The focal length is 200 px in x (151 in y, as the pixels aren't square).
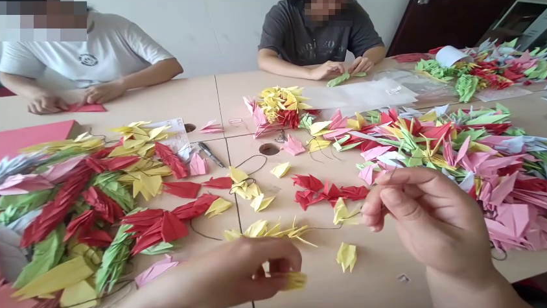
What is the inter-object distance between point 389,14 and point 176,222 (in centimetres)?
261.8

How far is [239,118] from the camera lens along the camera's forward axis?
62.4cm

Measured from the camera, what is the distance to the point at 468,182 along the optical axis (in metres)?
0.339

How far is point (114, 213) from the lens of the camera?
1.273ft

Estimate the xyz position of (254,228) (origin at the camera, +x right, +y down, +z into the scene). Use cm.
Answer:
(-3.1, 16.9, 35.4)

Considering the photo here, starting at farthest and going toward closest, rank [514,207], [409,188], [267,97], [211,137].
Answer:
[267,97], [211,137], [514,207], [409,188]

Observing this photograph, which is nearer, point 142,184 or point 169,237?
point 169,237

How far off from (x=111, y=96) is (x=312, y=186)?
81.3 cm

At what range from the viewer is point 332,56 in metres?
0.964

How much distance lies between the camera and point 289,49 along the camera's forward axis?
928mm

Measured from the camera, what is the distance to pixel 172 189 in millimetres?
436

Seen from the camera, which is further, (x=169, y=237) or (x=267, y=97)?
(x=267, y=97)

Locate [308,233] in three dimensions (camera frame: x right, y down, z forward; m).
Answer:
(0.062, 0.185, 0.357)

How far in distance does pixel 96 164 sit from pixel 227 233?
0.324 m

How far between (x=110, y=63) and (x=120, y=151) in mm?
583

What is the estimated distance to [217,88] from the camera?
2.536 ft

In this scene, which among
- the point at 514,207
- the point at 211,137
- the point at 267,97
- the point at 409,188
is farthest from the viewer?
the point at 267,97

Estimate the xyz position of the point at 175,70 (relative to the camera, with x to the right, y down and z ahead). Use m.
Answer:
(-0.393, -0.447, 0.845)

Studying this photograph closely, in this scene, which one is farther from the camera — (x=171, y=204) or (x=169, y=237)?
(x=171, y=204)

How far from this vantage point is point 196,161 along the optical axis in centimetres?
46.9

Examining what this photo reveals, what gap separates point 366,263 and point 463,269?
21.9 cm

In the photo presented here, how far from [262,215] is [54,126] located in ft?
2.382

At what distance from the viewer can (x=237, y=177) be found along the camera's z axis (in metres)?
0.440
